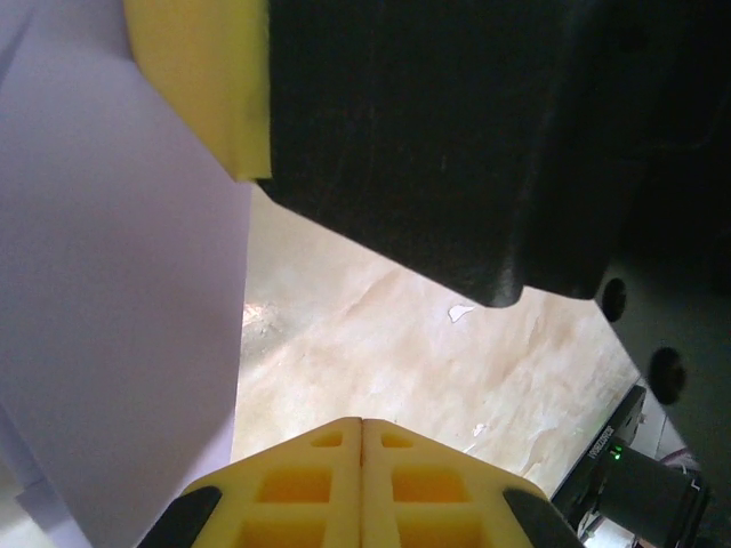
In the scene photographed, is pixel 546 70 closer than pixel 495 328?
Yes

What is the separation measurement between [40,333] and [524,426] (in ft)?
0.781

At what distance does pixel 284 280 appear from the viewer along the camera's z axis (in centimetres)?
10.6

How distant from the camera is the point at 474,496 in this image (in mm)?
63

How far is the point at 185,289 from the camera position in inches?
3.54

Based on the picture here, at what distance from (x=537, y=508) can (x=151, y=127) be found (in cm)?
8.4

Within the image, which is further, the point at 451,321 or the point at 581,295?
the point at 451,321

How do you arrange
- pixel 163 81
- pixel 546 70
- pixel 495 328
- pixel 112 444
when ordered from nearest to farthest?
pixel 546 70, pixel 163 81, pixel 112 444, pixel 495 328

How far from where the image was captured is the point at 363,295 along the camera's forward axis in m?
0.127

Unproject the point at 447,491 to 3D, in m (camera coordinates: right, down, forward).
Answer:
(0.014, 0.034, 0.072)

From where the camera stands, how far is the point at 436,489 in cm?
7.3

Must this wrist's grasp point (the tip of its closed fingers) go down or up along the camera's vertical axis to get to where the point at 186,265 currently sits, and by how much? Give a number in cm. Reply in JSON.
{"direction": "up", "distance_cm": 3.7}

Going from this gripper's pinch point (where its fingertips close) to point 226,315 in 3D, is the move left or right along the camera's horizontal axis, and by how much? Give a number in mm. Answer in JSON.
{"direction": "left", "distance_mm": 29}

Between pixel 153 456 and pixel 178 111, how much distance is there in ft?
0.234

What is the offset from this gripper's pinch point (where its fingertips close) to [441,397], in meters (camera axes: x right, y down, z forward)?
(0.032, 0.012, 0.081)

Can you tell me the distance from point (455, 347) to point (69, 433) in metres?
0.127

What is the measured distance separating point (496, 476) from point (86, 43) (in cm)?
9.1

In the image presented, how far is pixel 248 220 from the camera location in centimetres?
9.5

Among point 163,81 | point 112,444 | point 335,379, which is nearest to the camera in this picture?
point 163,81

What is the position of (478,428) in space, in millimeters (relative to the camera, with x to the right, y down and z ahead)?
(55, 69, 206)

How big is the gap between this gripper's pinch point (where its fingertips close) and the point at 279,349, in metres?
0.031

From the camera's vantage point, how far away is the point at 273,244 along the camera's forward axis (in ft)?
0.333

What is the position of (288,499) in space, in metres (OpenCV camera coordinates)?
(-0.011, 0.036, 0.073)

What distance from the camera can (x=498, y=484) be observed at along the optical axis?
65mm

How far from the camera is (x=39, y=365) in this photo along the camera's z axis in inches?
2.96

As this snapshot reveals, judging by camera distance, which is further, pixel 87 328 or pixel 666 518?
pixel 666 518

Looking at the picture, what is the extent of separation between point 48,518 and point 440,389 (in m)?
0.126
